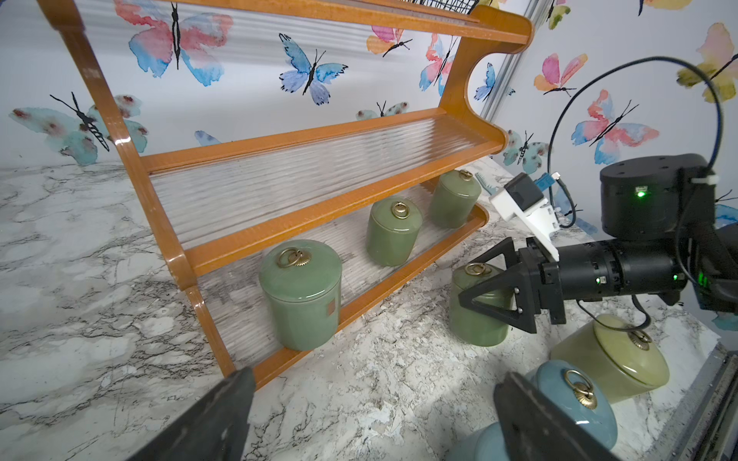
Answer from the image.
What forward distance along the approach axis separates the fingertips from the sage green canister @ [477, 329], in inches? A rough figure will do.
I'd say 6 inches.
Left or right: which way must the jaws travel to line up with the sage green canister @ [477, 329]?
Right.
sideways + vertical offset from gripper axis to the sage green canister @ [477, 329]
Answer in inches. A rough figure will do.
It's 5 inches right and 6 inches down in the gripper's frame.
